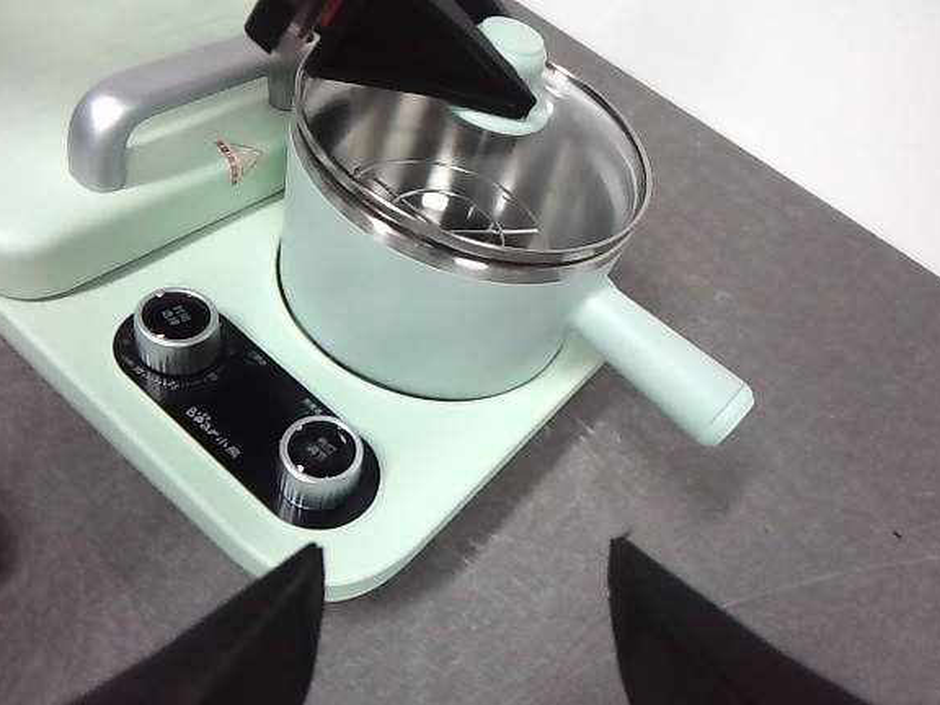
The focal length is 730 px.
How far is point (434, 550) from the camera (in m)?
0.36
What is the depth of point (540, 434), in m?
0.41
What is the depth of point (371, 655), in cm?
32.1
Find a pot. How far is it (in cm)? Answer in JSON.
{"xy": [454, 237], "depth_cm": 26.8}
